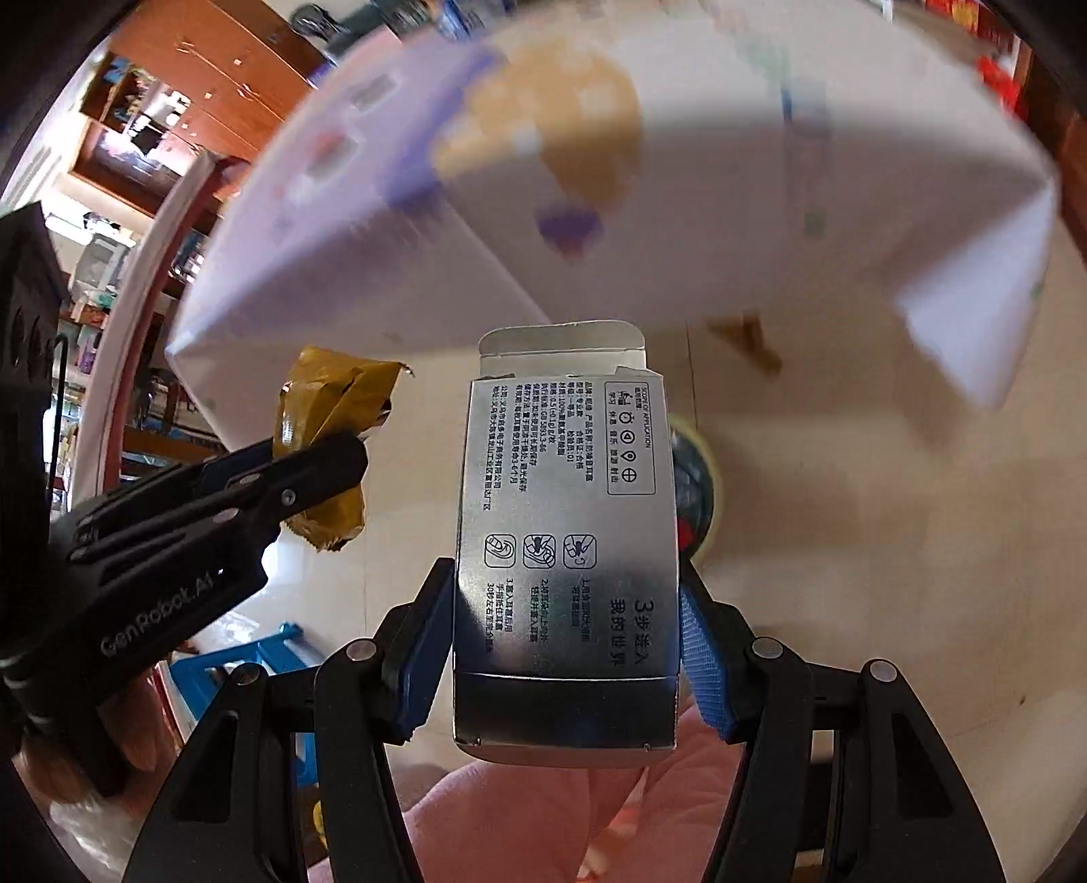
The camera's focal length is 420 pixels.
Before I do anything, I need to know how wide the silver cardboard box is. Around 6.3 cm.
